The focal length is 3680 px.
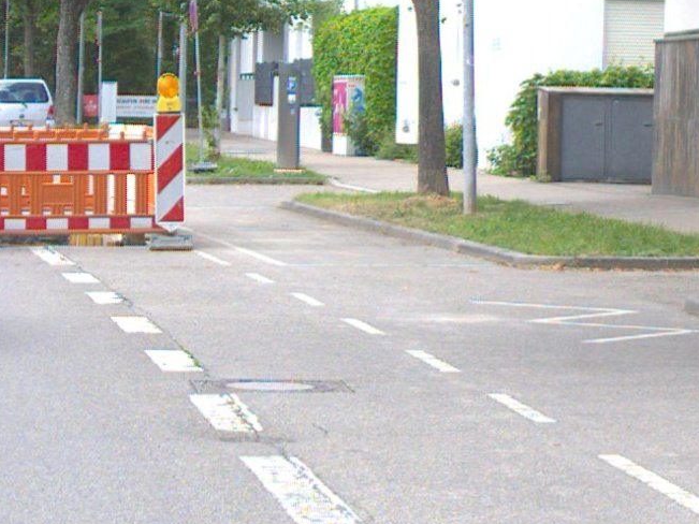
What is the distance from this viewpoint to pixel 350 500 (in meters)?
13.9

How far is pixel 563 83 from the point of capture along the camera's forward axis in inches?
2304

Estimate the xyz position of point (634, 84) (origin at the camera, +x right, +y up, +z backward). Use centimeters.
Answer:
(449, 280, -5860)

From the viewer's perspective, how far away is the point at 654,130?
5435 cm

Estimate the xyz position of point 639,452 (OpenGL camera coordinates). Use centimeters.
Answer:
(123, -81, -1586)

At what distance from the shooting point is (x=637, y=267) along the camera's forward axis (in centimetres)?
3162

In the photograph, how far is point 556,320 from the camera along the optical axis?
24.6 metres

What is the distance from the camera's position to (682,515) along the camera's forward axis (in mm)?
13574

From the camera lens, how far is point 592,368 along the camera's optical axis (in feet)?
67.0

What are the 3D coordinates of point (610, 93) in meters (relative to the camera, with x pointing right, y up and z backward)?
(3.81, 2.44, -54.25)

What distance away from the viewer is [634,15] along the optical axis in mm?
61432

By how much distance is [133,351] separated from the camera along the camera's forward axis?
21.5 m
